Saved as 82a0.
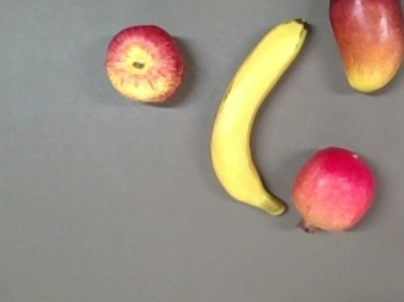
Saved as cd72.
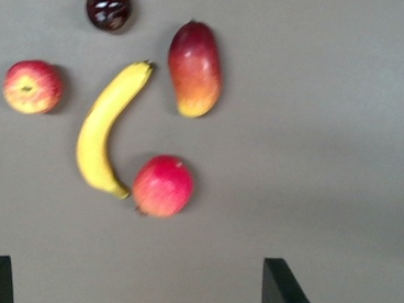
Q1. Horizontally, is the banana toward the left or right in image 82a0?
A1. right

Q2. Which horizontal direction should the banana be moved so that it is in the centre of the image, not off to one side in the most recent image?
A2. right

